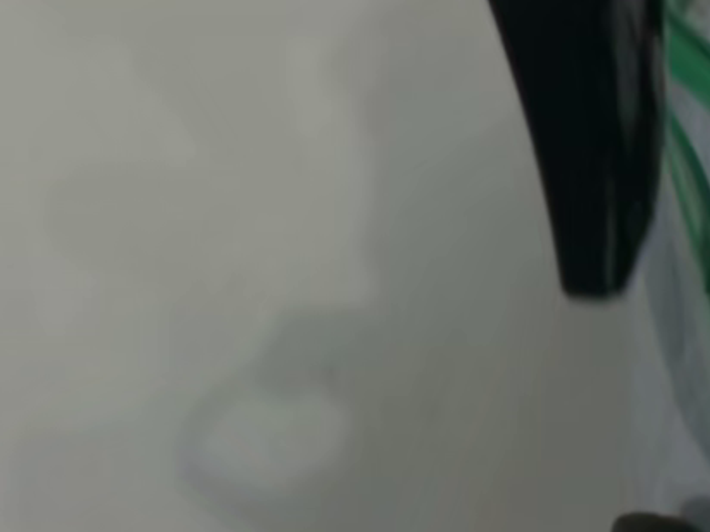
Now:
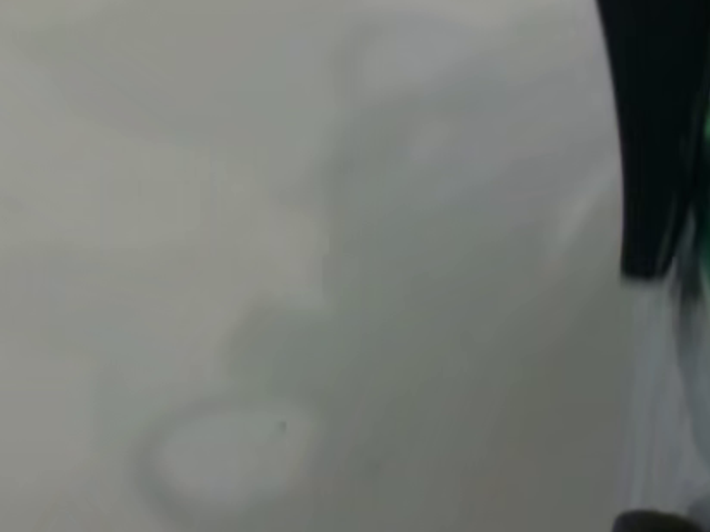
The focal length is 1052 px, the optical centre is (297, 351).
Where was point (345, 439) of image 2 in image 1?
[390, 393]
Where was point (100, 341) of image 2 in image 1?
[130, 318]
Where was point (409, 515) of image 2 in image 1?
[463, 465]
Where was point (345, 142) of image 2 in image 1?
[359, 75]
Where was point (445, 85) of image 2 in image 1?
out of view
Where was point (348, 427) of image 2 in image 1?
[392, 380]
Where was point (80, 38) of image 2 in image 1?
out of view
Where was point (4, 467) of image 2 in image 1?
[50, 457]
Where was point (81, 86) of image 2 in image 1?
[80, 50]
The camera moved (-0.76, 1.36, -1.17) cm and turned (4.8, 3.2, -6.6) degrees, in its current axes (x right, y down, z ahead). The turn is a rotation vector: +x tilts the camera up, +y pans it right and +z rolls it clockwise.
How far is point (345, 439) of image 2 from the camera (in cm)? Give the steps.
In image 1: (390, 393)
Lens distortion: small
Corrected for the turn = (390, 393) rotated by (-4.8, -3.2, 6.6) degrees = (321, 488)
Shift in y = 488 - 439 = 49 px
Pixels from centre = 488 - 351 = 137 px
Depth = (focal length × move down - pixels from centre × move ahead) / shift = (1052 × 1.36 - 137 × (-1.17)) / 49 = (1430.72 - (-160.29)) / 49 = 1591.01 / 49 = 32.5 cm
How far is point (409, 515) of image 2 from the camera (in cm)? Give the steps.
In image 1: (463, 465)
Lens distortion: small
Corrected for the turn = (463, 465) rotated by (-4.8, -3.2, 6.6) degrees = (386, 569)
Shift in y = 569 - 515 = 54 px
Pixels from centre = 569 - 351 = 218 px
Depth = (focal length × move down - pixels from centre × move ahead) / shift = (1052 × 1.36 - 218 × (-1.17)) / 54 = (1430.72 - (-255.06)) / 54 = 1685.78 / 54 = 31.2 cm
